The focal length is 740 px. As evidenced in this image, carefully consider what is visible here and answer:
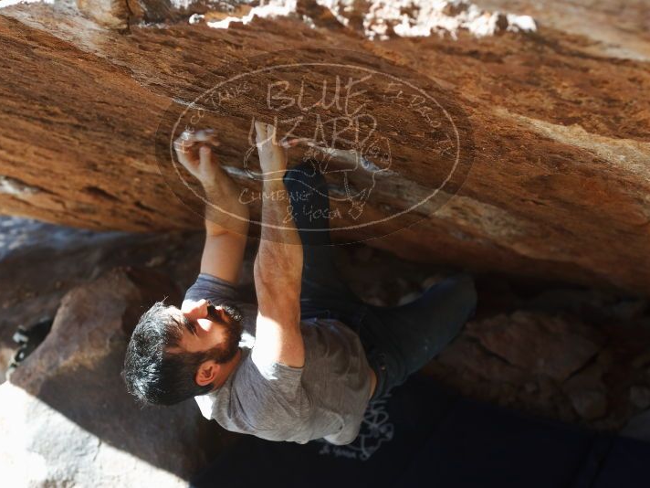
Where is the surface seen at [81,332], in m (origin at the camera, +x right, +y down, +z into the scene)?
(-0.92, 0.33, 2.80)

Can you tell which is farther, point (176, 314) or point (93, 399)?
point (93, 399)

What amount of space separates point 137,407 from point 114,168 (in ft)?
2.91

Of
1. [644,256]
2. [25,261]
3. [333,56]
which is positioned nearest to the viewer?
[333,56]

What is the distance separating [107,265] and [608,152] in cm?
259

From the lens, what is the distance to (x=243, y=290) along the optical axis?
2996 millimetres

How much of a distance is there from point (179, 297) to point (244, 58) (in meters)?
1.68

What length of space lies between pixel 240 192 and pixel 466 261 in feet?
3.98

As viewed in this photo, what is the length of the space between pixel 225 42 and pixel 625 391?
2098mm

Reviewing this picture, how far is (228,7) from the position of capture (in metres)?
1.28

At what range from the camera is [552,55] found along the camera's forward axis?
114 centimetres

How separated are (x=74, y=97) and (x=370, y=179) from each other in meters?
0.86

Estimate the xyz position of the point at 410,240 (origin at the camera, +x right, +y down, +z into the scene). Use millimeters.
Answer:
(334, -13, 2897)

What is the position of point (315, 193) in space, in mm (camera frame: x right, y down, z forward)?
(-26, -139, 2035)

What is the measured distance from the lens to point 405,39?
47.0 inches

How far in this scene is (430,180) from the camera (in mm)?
1970

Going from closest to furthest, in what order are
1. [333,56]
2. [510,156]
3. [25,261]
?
[333,56]
[510,156]
[25,261]

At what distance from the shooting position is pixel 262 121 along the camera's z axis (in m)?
1.80

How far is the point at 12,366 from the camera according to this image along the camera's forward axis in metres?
2.99

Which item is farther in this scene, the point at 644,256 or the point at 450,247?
the point at 450,247

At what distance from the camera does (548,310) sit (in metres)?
3.03

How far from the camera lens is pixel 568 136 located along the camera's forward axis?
1.46m

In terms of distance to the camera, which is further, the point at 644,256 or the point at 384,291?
the point at 384,291
